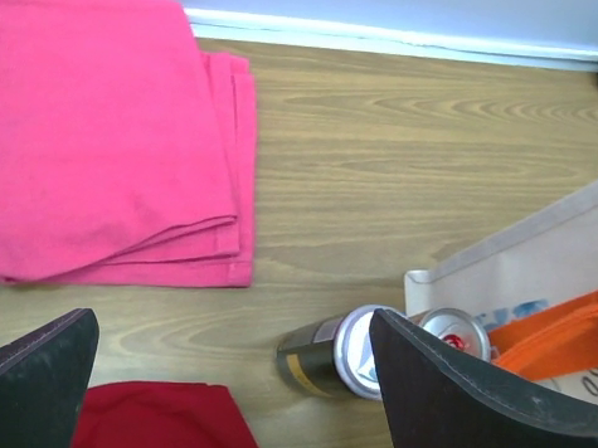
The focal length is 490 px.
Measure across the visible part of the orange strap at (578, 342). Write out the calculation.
Real size ≈ 3.9 cm
Edges: (570, 300), (584, 371)
Apparent size = sqrt((584 - 570)^2 + (371 - 300)^2) = 72 px
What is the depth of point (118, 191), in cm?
41.2
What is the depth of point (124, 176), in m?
0.419
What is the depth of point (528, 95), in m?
0.566
